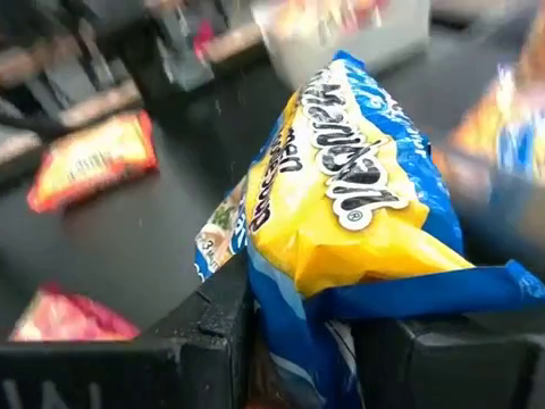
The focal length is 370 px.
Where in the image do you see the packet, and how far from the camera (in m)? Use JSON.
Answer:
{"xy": [361, 205], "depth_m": 0.072}

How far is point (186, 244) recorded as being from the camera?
12.49 inches

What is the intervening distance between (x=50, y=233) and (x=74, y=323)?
0.631 feet

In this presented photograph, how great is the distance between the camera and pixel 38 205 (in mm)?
405

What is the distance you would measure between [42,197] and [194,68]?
0.290m

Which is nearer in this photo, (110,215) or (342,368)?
(342,368)

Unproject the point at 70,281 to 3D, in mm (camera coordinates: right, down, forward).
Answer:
(-181, 69, 328)

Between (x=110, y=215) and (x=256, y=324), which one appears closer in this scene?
(x=256, y=324)

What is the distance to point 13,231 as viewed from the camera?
42.2cm

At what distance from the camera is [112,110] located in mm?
565

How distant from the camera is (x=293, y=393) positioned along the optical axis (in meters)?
0.084

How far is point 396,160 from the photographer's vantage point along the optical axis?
8.1 centimetres

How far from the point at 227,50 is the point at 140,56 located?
14.4cm

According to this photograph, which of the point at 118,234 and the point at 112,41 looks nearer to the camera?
the point at 118,234

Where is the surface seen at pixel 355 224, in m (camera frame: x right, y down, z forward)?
(0.015, 0.004, 0.069)

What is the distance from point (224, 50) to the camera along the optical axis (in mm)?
591

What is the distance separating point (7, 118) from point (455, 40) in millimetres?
576

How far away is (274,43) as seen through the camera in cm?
43.1
